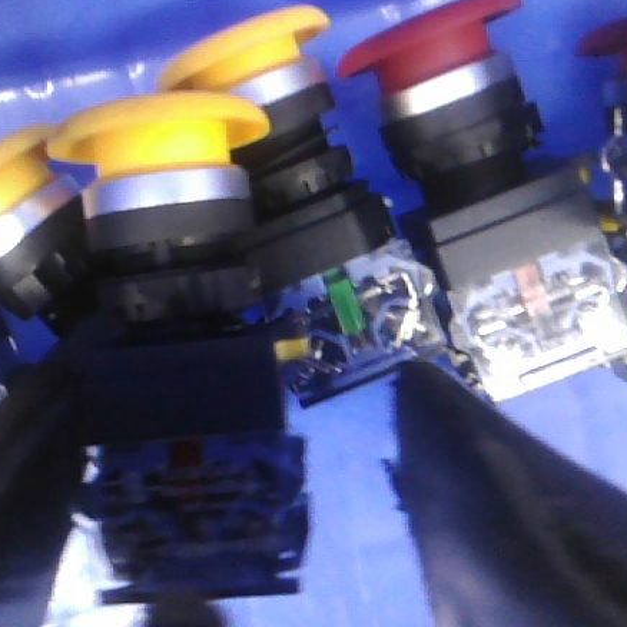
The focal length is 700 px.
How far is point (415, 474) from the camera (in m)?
0.107
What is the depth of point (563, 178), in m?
0.141
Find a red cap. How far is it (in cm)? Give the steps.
Pixel: (445, 39)
Opposite edges: (421, 15), (443, 72)
Size in pixels = sqrt((443 - 421)^2 + (72 - 15)^2) = 61 px
Real size ≈ 1.2 cm
Distance = focal length * real size / size in pixels = 700 * 1.2 / 61 = 13.8 cm
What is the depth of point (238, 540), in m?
0.113
